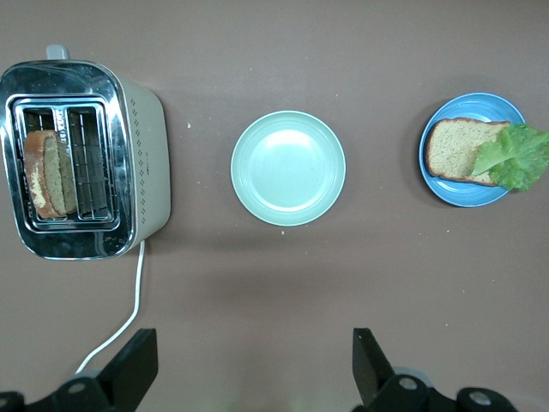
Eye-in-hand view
<question>Where would you grab the toaster, its left or right side, to pull it out toward the nearest side edge of the image?</question>
<answer>Left.</answer>
<question>Would a gripper entering from the right border of the photo reach the toaster sooner than one entering from the left border?</question>
<answer>No.</answer>
